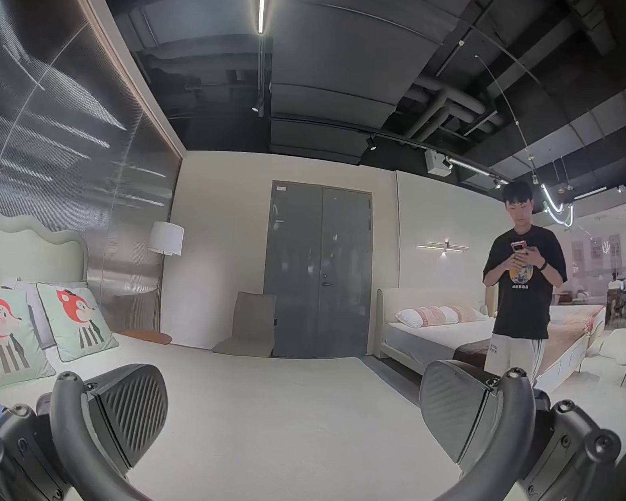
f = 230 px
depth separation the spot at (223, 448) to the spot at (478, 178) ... 9.9 feet.
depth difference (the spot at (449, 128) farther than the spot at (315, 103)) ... 4.0 feet.
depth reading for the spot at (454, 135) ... 11.2 feet.
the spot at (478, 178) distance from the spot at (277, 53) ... 12.9 feet.
